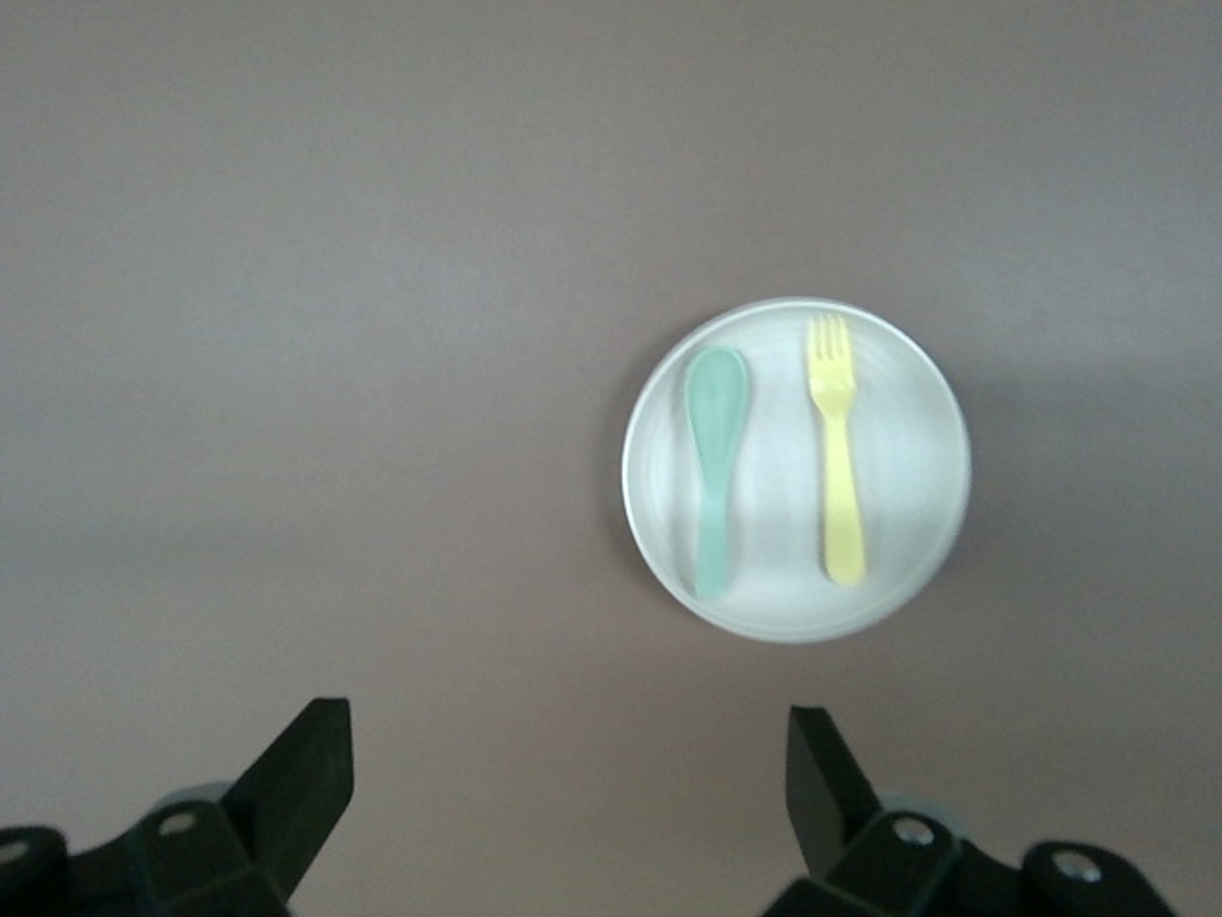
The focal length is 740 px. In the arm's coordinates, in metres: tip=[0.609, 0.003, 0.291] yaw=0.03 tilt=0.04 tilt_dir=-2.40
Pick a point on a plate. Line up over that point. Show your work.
Plate: pixel (905, 421)
Going straight down, the gripper lands at: (615, 512)
Gap right in the picture: about 0.175 m
Gap up in the picture: about 0.054 m
Picture right, in the arm's axes = (cos(yaw), sin(yaw)) = (cos(0.03), sin(0.03)) = (1.000, 0.030)
Picture up, in the arm's axes = (-sin(yaw), cos(yaw)) = (-0.030, 1.000)
Move = gap right * picture right + gap up * picture up = 0.175 * (1.000, 0.030) + 0.054 * (-0.030, 1.000) = (0.173, 0.059) m
Target = tip + move = (0.609, 0.003) + (0.173, 0.059) = (0.782, 0.062) m
Distance to move = sqrt(0.173^2 + 0.059^2) = 0.183 m
Lined up before moving (within 0.02 m)? 0.183 >= 0.02, so no
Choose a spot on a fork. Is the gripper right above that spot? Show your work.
Fork: pixel (829, 344)
Going straight down, the gripper lands at: (615, 512)
Gap right in the picture: about 0.128 m
Gap up in the picture: about 0.100 m
Picture right, in the arm's axes = (cos(yaw), sin(yaw)) = (cos(0.03), sin(0.03)) = (1.000, 0.030)
Picture up, in the arm's axes = (-sin(yaw), cos(yaw)) = (-0.030, 1.000)
Move = gap right * picture right + gap up * picture up = 0.128 * (1.000, 0.030) + 0.100 * (-0.030, 1.000) = (0.125, 0.104) m
Target = tip + move = (0.609, 0.003) + (0.125, 0.104) = (0.734, 0.107) m
Distance to move = sqrt(0.125^2 + 0.104^2) = 0.163 m
Lined up (within 0.02 m)? 0.163 >= 0.02, so no
